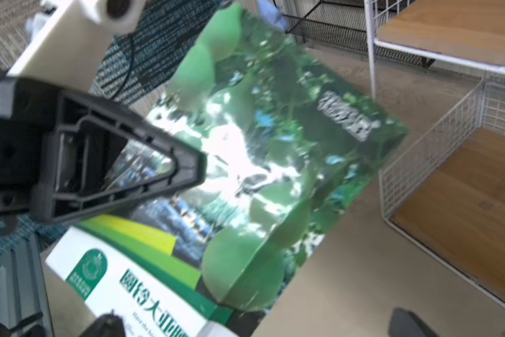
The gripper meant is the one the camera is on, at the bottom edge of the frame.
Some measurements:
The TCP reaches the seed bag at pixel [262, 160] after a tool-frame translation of zero centimetres right, one centimetre up and eight centimetres forward.
